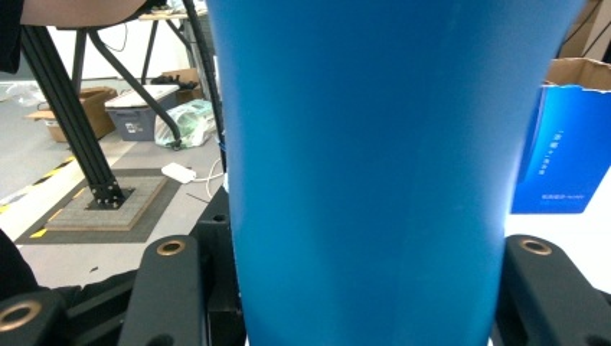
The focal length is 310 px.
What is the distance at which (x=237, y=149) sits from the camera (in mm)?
54

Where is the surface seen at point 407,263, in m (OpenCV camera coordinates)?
(0.017, 0.015, 0.052)

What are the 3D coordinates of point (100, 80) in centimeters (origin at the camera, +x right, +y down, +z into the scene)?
(-211.6, -95.4, 321.0)

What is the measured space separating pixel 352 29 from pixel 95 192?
5.821 feet

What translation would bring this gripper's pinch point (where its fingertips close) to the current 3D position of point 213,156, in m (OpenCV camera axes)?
(-0.577, -0.106, 1.842)

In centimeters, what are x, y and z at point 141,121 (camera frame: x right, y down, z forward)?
(-109.5, -34.0, 209.5)

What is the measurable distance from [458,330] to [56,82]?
162.2 cm

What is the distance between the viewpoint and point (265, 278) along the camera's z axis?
2.37 inches

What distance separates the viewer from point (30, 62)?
1.199 meters

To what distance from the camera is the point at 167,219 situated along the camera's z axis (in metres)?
1.447

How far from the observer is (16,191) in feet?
5.787

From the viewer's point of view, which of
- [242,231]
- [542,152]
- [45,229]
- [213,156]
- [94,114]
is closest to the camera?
[242,231]

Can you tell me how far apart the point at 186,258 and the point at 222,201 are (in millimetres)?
24

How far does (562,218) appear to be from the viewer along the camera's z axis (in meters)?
0.380

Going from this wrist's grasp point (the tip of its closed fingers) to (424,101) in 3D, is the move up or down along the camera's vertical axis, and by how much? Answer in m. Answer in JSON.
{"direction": "up", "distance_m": 0.016}

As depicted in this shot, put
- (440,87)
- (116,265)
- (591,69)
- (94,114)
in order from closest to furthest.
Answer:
(440,87) → (591,69) → (116,265) → (94,114)

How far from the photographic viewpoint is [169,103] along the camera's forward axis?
2233mm

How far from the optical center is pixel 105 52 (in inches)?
66.55

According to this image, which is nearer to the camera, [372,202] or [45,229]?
[372,202]

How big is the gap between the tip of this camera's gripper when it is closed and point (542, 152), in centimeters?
34.0

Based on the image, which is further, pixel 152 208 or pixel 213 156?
pixel 213 156

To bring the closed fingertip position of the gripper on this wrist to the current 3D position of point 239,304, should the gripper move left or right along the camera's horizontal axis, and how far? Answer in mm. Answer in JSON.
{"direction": "left", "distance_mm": 25}

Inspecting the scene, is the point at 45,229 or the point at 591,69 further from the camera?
the point at 45,229

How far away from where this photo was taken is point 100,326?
0.066 meters

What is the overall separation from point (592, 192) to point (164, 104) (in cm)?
228.5

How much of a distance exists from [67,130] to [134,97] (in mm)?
944

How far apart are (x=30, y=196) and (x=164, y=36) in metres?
2.036
